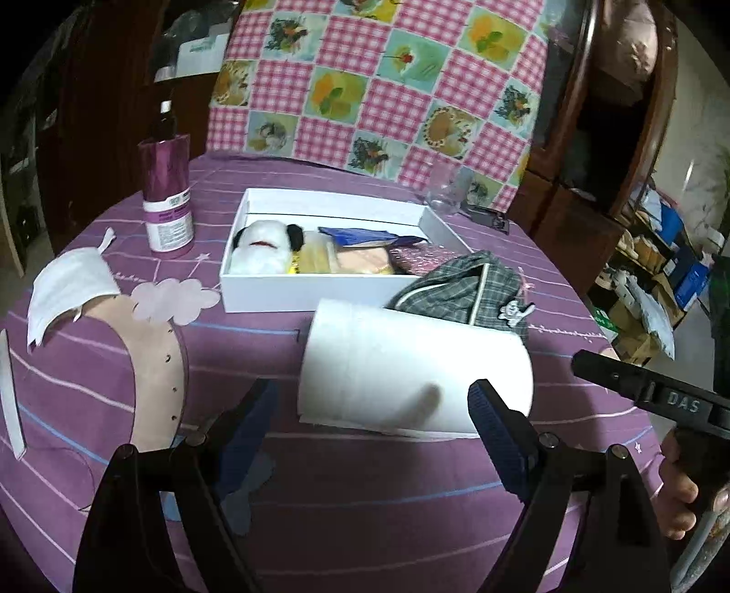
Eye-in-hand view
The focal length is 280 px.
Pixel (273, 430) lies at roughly 15.5 cm from the camera.
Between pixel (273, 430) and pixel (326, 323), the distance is 7.8 cm.
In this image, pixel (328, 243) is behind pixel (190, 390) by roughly 12.2 cm.
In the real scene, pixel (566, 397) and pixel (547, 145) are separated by 62.7 cm, point to point.
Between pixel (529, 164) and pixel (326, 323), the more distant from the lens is pixel (529, 164).
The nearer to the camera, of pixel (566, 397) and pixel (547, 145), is pixel (566, 397).
